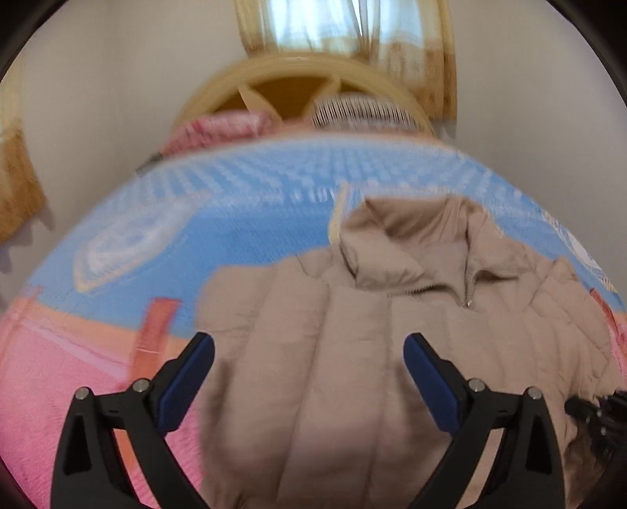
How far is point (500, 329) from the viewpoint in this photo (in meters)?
0.186

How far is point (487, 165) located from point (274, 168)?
1851 millimetres

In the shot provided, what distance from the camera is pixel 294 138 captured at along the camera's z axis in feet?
3.083

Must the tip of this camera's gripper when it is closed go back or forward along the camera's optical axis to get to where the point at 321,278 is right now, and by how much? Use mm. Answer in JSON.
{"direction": "forward", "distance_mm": 125}

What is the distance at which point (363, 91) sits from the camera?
1.201 metres

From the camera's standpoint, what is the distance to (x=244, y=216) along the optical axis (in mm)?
417

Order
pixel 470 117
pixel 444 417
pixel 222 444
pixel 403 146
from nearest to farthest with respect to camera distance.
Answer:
1. pixel 444 417
2. pixel 222 444
3. pixel 403 146
4. pixel 470 117

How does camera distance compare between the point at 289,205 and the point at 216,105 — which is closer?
the point at 289,205

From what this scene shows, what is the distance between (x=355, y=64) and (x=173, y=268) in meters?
1.573

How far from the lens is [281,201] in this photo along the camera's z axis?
0.454 meters

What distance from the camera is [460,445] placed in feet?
0.134

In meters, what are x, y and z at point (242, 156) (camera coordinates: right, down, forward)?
(-0.228, -0.393, 0.767)

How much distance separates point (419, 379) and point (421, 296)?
0.161 meters

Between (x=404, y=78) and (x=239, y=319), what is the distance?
5.747ft

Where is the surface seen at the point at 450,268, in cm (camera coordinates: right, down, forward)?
(18.0, 0.1, 26.5)

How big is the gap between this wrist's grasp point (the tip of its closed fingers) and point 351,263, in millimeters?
149

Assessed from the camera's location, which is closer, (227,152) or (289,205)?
(289,205)

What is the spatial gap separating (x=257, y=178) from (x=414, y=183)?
1.281 feet

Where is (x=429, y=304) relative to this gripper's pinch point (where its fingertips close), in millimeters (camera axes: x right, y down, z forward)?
(127, 3, 94)

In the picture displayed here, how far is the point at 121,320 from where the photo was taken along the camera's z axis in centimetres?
24.1

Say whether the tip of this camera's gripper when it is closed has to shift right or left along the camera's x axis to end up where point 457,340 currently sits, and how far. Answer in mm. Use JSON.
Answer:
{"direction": "right", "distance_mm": 137}

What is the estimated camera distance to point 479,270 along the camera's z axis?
243 mm

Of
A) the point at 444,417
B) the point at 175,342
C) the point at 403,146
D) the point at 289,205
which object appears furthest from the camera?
the point at 403,146

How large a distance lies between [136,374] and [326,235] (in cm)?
31.1

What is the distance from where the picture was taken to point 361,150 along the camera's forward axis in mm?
756

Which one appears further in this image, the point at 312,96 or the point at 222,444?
the point at 312,96

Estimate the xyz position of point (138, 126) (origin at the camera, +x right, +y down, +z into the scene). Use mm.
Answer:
(-1351, -1130, 1328)
